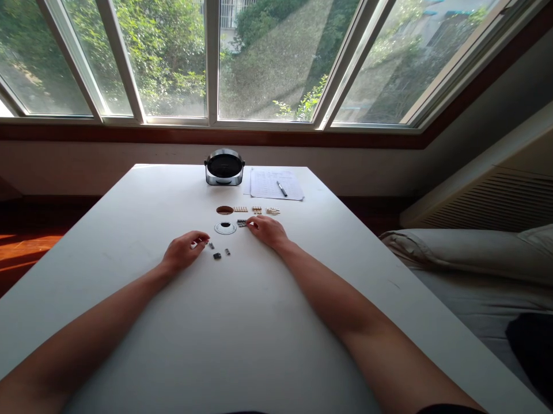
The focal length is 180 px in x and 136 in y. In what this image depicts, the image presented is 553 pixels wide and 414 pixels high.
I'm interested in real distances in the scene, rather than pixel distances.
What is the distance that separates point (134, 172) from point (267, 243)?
2.553 feet

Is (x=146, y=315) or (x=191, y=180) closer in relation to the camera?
(x=146, y=315)

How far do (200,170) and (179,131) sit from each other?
677 millimetres

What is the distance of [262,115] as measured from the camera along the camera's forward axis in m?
1.188

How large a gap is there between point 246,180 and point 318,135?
1072 mm

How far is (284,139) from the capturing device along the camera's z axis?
5.258ft

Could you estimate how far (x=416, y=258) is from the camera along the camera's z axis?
44.56 inches

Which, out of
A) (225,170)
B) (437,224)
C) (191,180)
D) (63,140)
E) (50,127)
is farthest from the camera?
(437,224)

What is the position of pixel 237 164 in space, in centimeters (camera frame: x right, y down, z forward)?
(-15.1, -21.7, 67.8)

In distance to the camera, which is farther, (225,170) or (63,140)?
(63,140)

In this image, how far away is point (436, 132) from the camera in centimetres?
171.0

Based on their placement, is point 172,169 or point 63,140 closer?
point 172,169

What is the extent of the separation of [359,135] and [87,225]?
6.083 ft

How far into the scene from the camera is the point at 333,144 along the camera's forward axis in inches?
70.14

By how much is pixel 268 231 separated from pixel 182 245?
0.223m

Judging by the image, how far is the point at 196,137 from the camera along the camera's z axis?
1.303 meters

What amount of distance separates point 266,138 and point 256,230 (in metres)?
1.336

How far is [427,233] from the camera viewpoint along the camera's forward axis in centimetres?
113.2

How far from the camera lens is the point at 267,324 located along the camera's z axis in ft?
1.142

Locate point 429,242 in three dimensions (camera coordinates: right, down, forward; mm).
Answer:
(703, 230, 1116)

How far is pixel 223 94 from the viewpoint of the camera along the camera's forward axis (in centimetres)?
101.0

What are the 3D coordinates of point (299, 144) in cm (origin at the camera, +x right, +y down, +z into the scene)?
(18.2, -74.8, 173.1)

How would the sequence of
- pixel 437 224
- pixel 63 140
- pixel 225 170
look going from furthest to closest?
pixel 437 224 > pixel 63 140 > pixel 225 170
